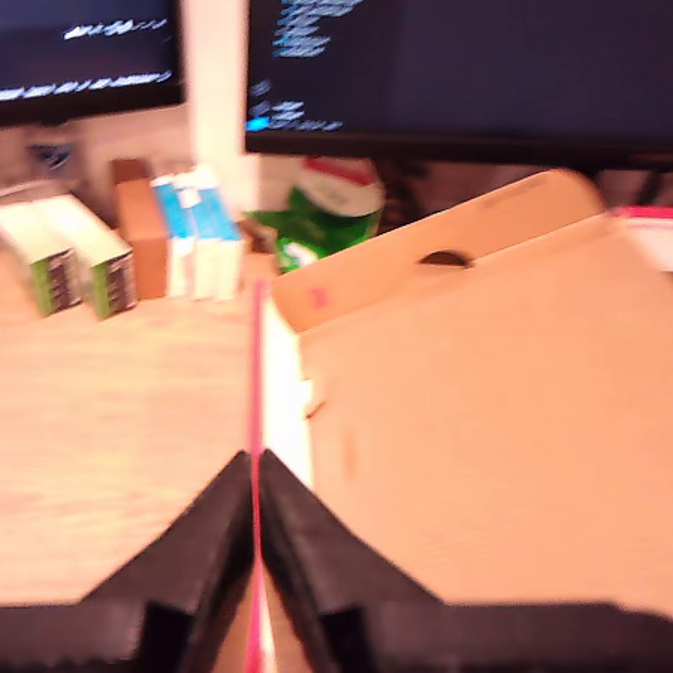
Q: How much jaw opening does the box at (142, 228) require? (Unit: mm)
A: 33 mm.
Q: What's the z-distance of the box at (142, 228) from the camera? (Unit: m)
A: 0.498 m.
